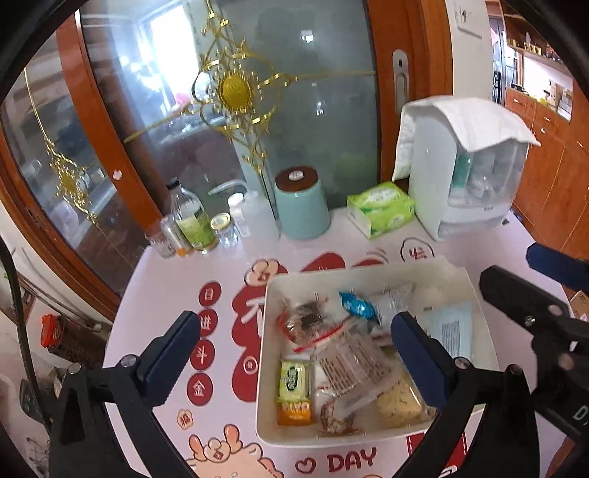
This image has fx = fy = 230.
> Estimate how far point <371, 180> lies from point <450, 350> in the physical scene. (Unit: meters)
Approximately 0.443m.
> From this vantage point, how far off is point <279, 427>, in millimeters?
Depth: 235mm.
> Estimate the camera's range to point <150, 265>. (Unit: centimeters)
It's roughly 54.0cm from the lens.
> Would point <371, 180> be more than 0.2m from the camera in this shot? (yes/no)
Yes.
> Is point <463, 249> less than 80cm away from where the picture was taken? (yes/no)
Yes.
